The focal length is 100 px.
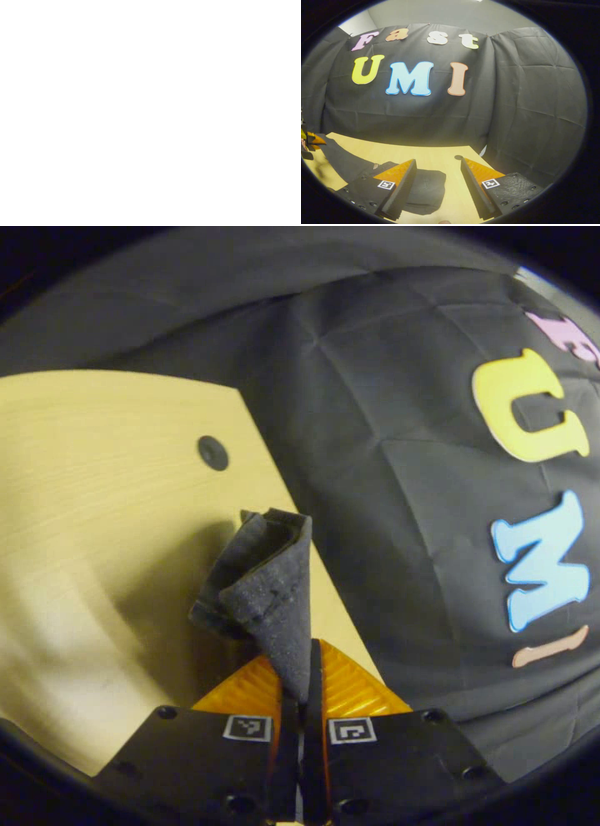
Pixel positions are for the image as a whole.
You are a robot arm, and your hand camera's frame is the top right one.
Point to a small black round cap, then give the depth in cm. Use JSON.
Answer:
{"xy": [458, 157], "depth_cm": 53.1}

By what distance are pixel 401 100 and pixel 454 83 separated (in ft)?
1.409

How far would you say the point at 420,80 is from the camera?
26.82 inches

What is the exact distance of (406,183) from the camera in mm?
73

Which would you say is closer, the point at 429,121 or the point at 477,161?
the point at 477,161

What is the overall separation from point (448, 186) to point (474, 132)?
599 mm

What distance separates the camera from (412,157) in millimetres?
471

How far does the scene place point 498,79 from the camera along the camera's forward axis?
775mm

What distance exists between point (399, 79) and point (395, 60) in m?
0.214

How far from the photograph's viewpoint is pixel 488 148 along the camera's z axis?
0.793 m

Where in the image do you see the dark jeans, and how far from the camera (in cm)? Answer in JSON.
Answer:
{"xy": [426, 189], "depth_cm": 23.7}

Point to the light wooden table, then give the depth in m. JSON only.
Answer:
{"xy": [432, 153], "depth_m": 0.542}

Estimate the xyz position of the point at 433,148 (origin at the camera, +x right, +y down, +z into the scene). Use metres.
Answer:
(-0.105, 0.276, 0.607)

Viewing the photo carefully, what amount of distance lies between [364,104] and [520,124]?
1.195 m

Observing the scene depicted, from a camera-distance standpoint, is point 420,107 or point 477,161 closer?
point 477,161

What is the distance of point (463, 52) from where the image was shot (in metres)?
0.752

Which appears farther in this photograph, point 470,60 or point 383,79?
point 470,60

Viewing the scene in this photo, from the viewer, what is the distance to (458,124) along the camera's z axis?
79.9 cm

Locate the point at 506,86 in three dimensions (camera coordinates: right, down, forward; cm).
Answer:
(45.8, -23.1, 70.2)

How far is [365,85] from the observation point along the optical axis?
571 mm
